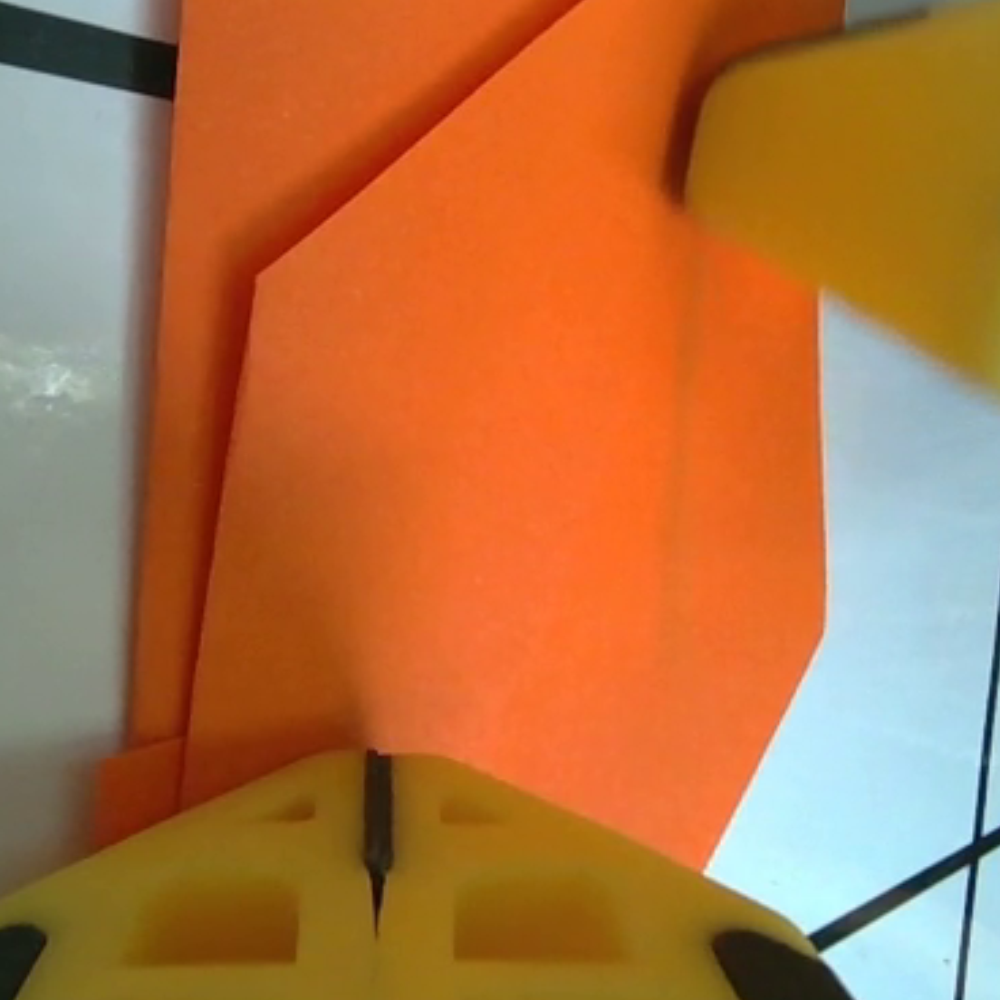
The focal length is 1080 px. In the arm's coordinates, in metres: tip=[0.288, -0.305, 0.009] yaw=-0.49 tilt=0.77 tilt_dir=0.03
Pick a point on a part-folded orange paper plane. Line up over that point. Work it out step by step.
Part-folded orange paper plane: at (485, 476)
Spot straight below the gripper: (355, 795)
Gap right in the image ≈ 0.014 m
Gap up in the image ≈ 0.028 m
Image right, in the arm's axes = (cos(yaw), sin(yaw)) = (cos(-0.49), sin(-0.49)) = (0.882, -0.471)
Image up, in the arm's axes = (-sin(yaw), cos(yaw)) = (0.471, 0.882)
Move = gap right × image right + gap up × image up = 0.014 × (0.882, -0.471) + 0.028 × (0.471, 0.882) = (0.026, 0.018) m
New position = tip + move = (0.288, -0.305) + (0.026, 0.018) = (0.314, -0.287) m
Length of the move = √(0.026² + 0.018²) = 0.032 m
Already lined up (within 0.02 m)? 0.032 ≥ 0.02, so no
